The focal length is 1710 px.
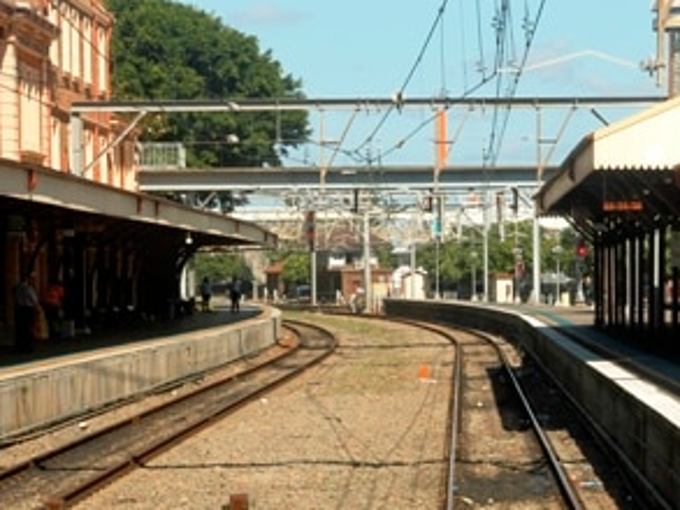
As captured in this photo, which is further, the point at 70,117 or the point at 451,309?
the point at 451,309

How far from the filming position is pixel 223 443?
23.2m

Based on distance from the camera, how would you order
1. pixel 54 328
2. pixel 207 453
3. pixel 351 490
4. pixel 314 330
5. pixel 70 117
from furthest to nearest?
pixel 314 330, pixel 70 117, pixel 54 328, pixel 207 453, pixel 351 490

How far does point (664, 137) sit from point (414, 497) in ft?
41.4

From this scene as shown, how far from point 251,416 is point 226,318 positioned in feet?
92.8

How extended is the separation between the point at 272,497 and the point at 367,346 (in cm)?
3261

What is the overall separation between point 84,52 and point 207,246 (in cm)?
809

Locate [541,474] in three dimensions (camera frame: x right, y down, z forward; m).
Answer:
(2.36, 2.57, 19.84)

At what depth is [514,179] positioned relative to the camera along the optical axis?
234 ft

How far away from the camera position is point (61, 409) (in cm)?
2592

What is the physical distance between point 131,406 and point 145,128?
155ft

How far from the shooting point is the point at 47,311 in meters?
39.2

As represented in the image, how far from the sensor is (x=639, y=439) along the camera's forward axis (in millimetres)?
17864

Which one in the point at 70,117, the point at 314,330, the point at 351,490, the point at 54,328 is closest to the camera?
the point at 351,490

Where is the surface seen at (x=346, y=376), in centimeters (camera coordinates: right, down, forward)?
(15, 265, 3725)

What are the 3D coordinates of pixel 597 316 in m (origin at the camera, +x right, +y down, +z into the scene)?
(6.70, 1.60, 44.10)

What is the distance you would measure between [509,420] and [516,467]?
6532 mm

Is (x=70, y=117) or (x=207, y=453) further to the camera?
(x=70, y=117)

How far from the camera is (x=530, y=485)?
61.5 ft

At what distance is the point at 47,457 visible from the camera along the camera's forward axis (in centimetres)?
2133

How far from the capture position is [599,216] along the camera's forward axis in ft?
128

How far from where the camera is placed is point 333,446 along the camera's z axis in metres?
22.8
